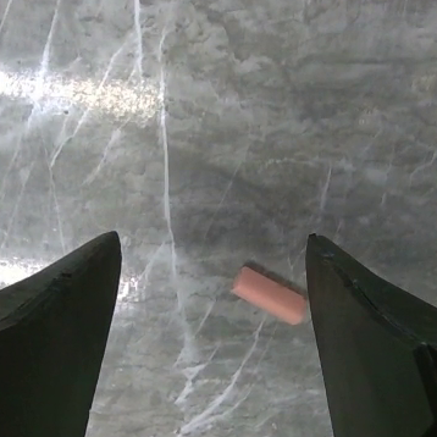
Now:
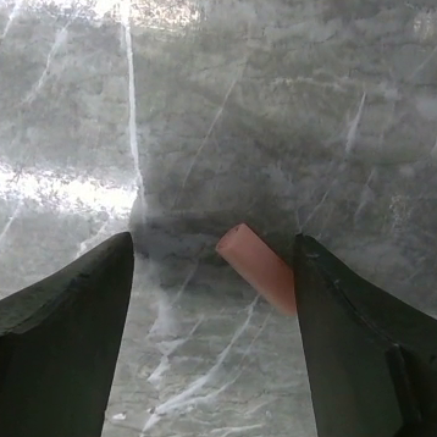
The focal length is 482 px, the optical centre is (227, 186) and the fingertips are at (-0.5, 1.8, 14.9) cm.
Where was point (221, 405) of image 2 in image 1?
[235, 421]
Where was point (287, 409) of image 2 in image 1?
[289, 420]
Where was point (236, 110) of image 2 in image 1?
[241, 182]
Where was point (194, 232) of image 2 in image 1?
[212, 275]
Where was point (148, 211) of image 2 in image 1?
[177, 261]
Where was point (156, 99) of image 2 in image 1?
[184, 177]
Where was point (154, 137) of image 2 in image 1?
[182, 204]
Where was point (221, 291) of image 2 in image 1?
[233, 321]
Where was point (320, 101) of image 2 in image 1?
[300, 174]
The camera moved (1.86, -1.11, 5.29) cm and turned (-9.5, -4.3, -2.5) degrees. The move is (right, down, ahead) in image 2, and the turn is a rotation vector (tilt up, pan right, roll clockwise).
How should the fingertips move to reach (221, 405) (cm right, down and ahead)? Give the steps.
Same point in image 1: (235, 421)
Lens distortion: small
With the camera's turn undone = (235, 421) rotated by (9.5, 4.3, 2.5) degrees = (262, 330)
Shift in y = 330 - 405 = -75 px
Pixels from centre = 330 - 186 = 144 px
Depth = (focal length * move down - pixels from centre * move ahead) / shift = (482 * (-1.11) - 144 * 5.29) / (-75) = (-535.02 - 761.76) / (-75) = -1296.78 / (-75) = 17.3 cm
Right of the camera = (x - centre x) * depth / focal length = (221 - 227) * 17.3 / 482 = -0.2 cm
Down from the camera = (y - centre y) * depth / focal length = (405 - 186) * 17.3 / 482 = 7.9 cm
From the fingertips = (right, down, depth) - fingertips = (-0.2, 7.9, 17.3) - (-0.5, 1.8, 14.9) = (0.3, 6.1, 2.4) cm
Between the fingers? no
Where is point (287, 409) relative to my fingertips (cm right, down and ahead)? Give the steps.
Same point in image 1: (289, 420)
Lens distortion: small
With the camera's turn undone = (289, 420) rotated by (9.5, 4.3, 2.5) degrees = (313, 333)
Shift in y = 333 - 409 = -76 px
Pixels from centre = 333 - 186 = 147 px
Depth = (focal length * move down - pixels from centre * move ahead) / shift = (482 * (-1.11) - 147 * 5.29) / (-76) = (-535.02 - 777.63) / (-76) = -1312.65 / (-76) = 17.3 cm
Right of the camera = (x - centre x) * depth / focal length = (287 - 227) * 17.3 / 482 = 2.2 cm
Down from the camera = (y - centre y) * depth / focal length = (409 - 186) * 17.3 / 482 = 8.0 cm
From the fingertips = (right, down, depth) - fingertips = (2.2, 8.0, 17.3) - (-0.5, 1.8, 14.9) = (2.7, 6.2, 2.4) cm
Between the fingers? no
